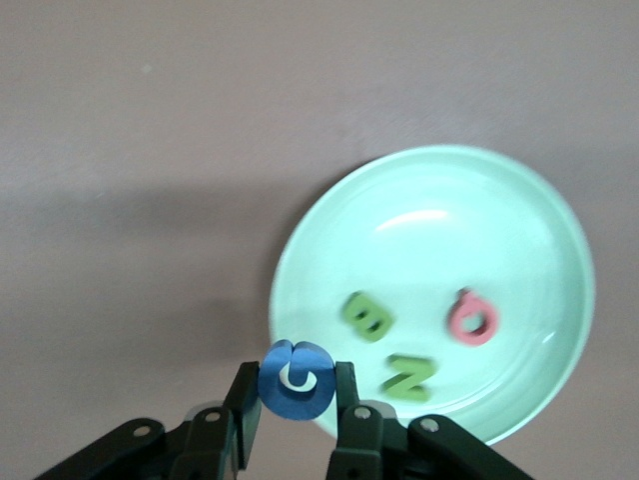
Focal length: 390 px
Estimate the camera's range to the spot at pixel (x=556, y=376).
around 247 millimeters
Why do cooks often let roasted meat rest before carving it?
Resting helps the meat keep more of its juices when it is cut.
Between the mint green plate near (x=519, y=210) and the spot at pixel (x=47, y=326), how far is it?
around 309 millimeters
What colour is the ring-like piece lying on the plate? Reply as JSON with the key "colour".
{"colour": "pink"}
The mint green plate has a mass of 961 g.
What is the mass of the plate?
961 g
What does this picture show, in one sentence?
It shows my black gripper holding a blue curved piece beside a mint green plate with a few small letter-like shapes on it.
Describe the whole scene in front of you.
My black gripper is holding a blue, curly-shaped piece near the edge of a round mint green plate. On the plate are two green letter-shaped pieces and a pink ring-like piece. The plate sits on a plain greyish surface with soft shadows across it.
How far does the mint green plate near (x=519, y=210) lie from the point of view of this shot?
around 241 millimeters
